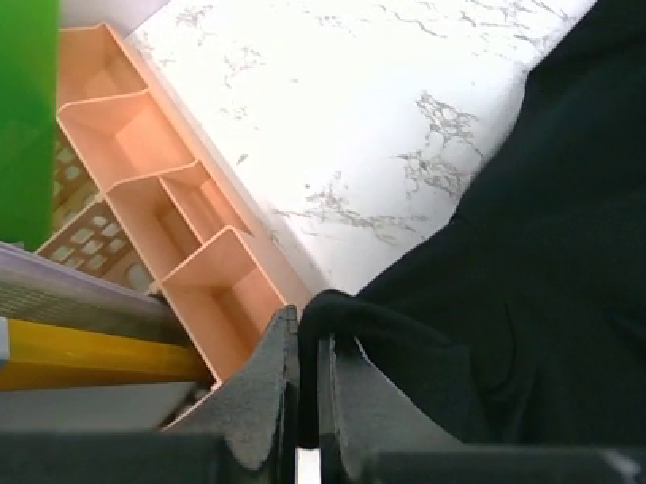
(1) What distance is the surface at (388, 105) from the camera at?
(A) 29.2 centimeters
(B) 17.8 centimeters
(C) 47.9 centimeters
(D) 10.9 centimeters
Solution: C
(2) How far is the surface at (467, 207) from me, looking through this camera?
(A) 65.2 centimeters
(B) 27.0 centimeters
(C) 101.3 centimeters
(D) 41.9 centimeters
Solution: D
(3) Are the camera and the surface at (86, 473) separated by more than 1 centimeter?
(A) Yes
(B) No
Solution: A
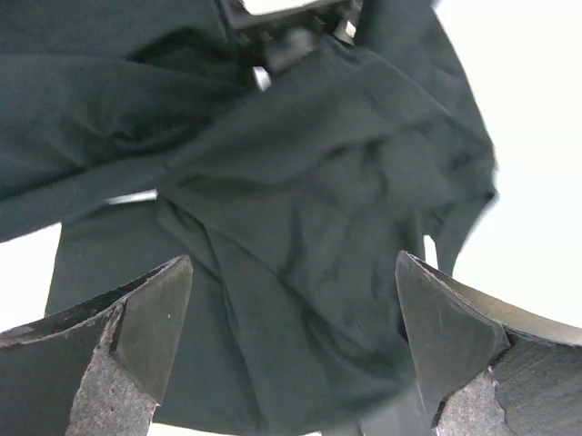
(4) What distance is the surface at (37, 403) from the camera at?
(A) 4.2 centimeters
(B) 6.3 centimeters
(C) 1.9 centimeters
(D) 2.8 centimeters
Solution: B
(5) How far is the surface at (53, 27) from me, looking through this camera?
(A) 16.2 centimeters
(B) 28.9 centimeters
(C) 51.6 centimeters
Solution: B
(6) Are the camera and the surface at (141, 252) separated by more than 20 centimeters?
(A) No
(B) Yes
Solution: B
